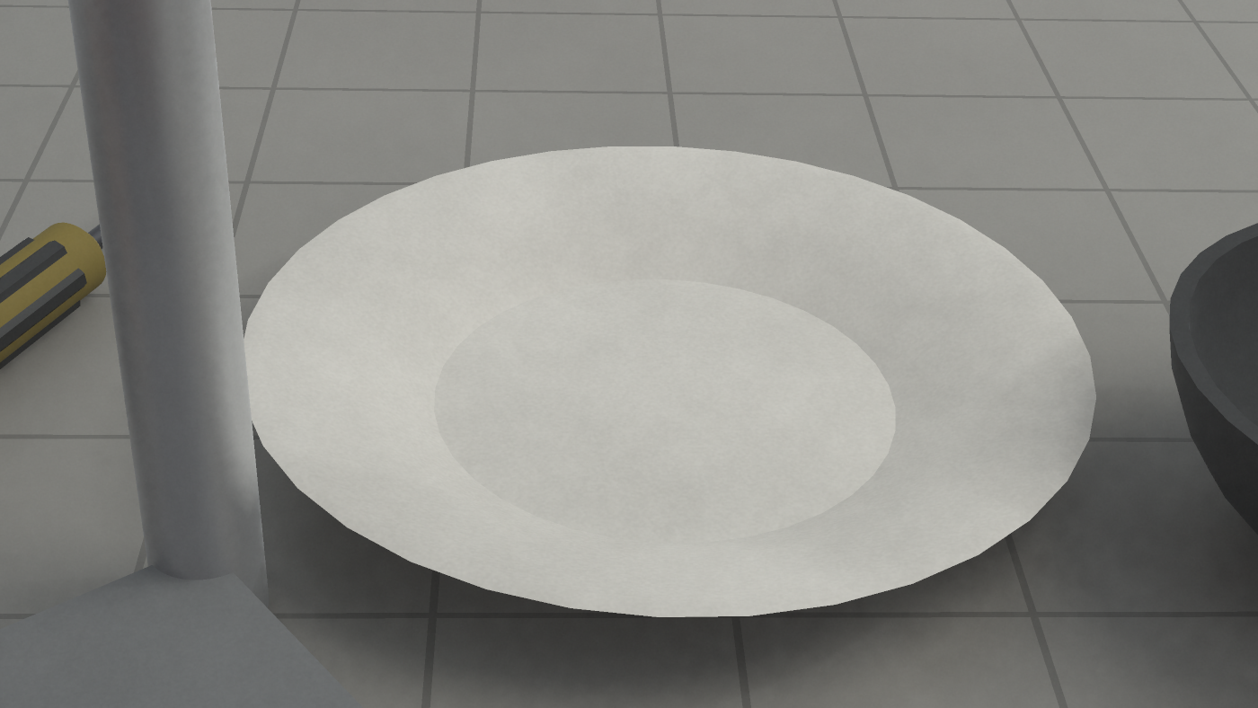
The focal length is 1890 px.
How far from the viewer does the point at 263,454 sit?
0.32 m

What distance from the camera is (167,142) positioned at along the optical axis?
23.4 cm

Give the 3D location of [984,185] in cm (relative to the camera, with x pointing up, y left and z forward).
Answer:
(3.6, -7.6, 40.5)

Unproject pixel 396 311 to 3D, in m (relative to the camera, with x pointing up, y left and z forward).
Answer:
(0.008, 0.041, 0.337)

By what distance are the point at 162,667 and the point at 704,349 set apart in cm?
12.2

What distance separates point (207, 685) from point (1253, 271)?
0.18 m

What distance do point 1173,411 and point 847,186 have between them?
0.08 meters

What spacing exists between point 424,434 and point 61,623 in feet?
0.23

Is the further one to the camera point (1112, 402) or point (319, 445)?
point (1112, 402)

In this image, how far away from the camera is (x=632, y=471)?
0.31m

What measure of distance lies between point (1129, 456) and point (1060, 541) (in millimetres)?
29

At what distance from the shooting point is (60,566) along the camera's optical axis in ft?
0.95

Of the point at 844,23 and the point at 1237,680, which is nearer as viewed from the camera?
the point at 1237,680

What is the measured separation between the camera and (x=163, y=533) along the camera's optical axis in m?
0.27

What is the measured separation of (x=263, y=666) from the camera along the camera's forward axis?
0.842 feet

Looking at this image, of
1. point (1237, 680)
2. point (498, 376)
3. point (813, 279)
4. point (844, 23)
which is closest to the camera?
point (1237, 680)

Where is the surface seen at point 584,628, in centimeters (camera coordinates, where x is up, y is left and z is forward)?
(-4.1, 0.7, 28.3)

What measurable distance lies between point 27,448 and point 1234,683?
196 mm

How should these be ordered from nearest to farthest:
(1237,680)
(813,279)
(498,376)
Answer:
(1237,680) < (498,376) < (813,279)

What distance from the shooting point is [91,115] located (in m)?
0.23

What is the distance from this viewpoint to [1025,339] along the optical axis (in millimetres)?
327

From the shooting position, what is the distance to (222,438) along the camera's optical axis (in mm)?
261

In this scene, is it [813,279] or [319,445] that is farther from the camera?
[813,279]
